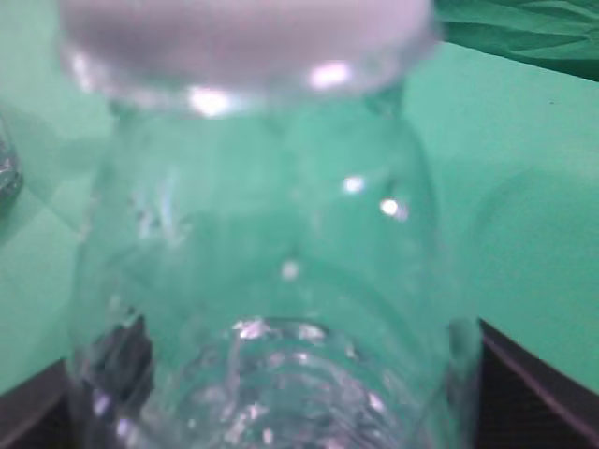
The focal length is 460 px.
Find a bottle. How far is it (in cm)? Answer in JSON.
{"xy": [309, 170], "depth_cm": 30.4}
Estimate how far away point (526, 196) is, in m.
0.269
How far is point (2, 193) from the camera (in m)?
0.279
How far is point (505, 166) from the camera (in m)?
0.293
